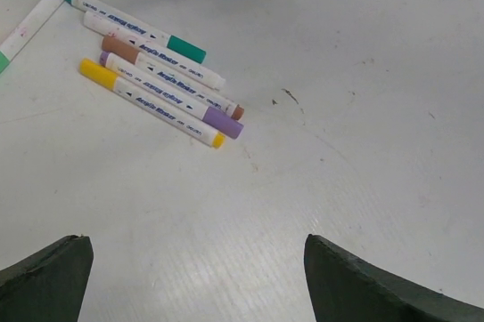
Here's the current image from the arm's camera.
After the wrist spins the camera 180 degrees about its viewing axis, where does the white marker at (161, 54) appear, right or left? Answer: right
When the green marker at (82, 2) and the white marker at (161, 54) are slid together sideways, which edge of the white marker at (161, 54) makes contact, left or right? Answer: left
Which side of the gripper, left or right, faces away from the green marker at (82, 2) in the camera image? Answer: right
